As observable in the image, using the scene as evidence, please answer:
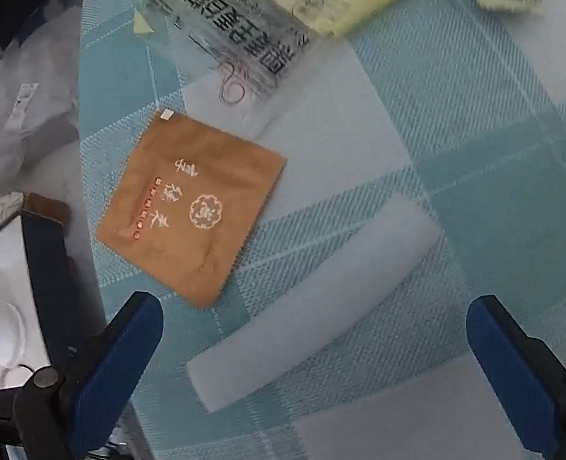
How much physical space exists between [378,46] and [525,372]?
0.13 meters

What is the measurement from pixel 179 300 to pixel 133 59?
0.387 feet

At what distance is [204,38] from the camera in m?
0.13

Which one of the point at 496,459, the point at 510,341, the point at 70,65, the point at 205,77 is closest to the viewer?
the point at 510,341

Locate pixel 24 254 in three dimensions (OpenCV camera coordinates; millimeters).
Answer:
(-355, 42, 420)

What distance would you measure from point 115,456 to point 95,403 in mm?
561

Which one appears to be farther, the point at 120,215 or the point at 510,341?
the point at 120,215

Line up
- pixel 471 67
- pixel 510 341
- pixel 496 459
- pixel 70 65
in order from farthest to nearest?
pixel 70 65, pixel 471 67, pixel 496 459, pixel 510 341

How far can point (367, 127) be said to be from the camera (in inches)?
5.20

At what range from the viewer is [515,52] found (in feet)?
0.41

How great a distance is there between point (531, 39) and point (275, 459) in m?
0.20

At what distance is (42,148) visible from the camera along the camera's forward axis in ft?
2.11

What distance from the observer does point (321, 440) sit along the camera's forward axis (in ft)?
0.39

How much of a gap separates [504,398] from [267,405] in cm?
7.9

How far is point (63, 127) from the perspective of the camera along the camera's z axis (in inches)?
24.21

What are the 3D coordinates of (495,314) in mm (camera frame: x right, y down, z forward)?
(57, 25, 88)

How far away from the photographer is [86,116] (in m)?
0.16

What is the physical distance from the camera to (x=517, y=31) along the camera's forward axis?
12.5 centimetres

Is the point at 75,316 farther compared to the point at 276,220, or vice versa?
the point at 75,316

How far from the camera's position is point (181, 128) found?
14.4 cm

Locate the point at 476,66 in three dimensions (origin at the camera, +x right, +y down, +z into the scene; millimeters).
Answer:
(79, -66, 127)

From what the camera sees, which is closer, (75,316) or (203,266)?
(203,266)

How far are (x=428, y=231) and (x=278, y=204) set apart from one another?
0.175 ft
